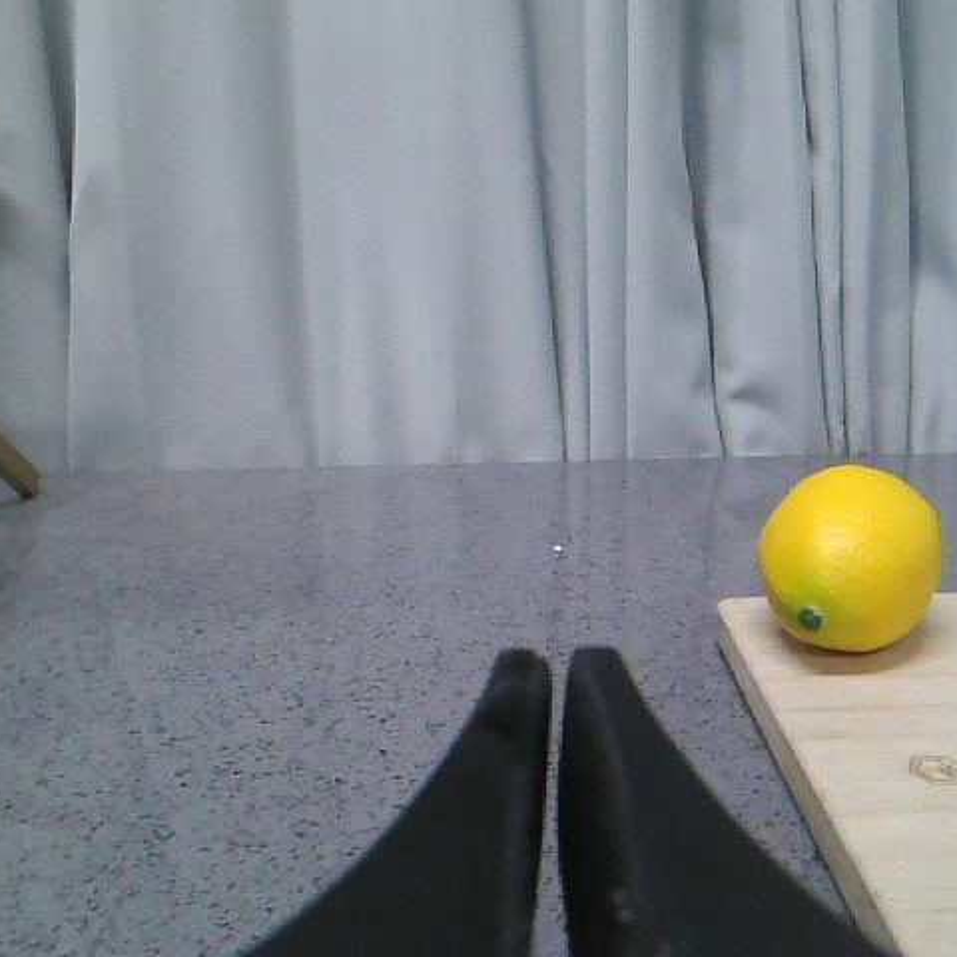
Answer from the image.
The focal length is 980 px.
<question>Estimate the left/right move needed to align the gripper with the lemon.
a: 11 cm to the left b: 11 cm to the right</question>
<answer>b</answer>
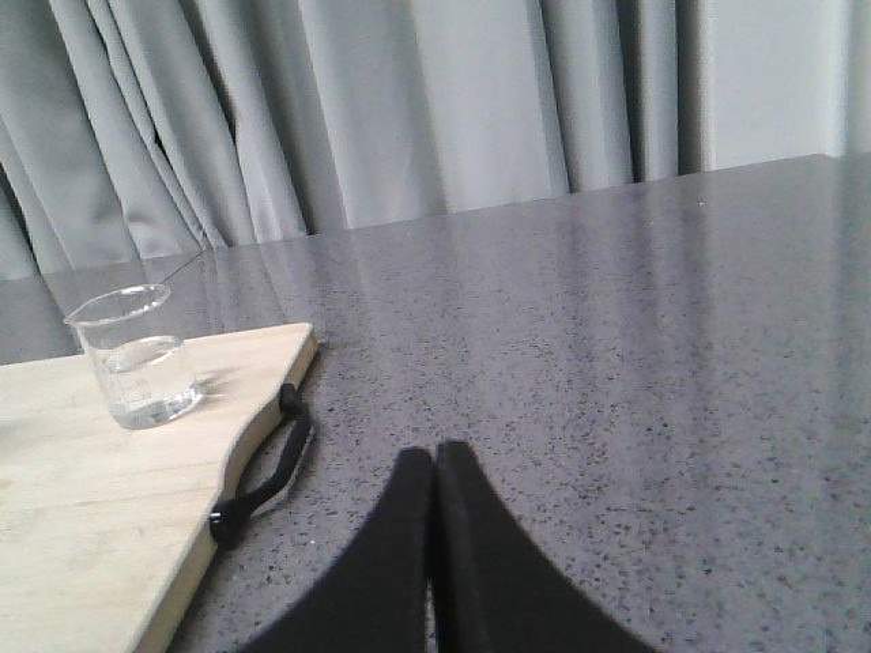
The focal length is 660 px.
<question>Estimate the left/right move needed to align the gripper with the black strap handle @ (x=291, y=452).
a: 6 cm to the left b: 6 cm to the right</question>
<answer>a</answer>
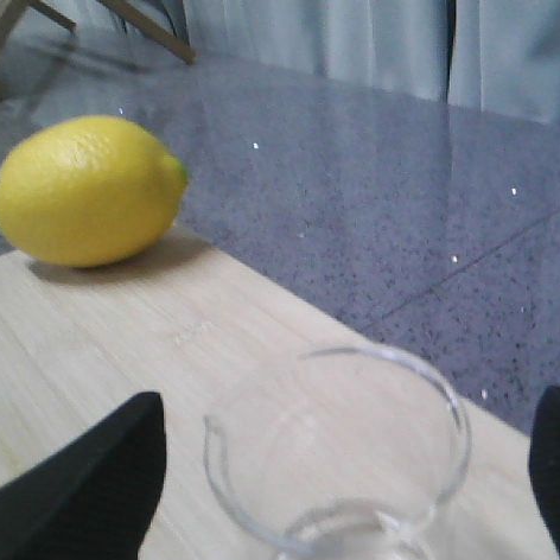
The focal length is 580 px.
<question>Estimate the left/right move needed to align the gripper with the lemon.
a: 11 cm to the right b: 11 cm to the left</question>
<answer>b</answer>
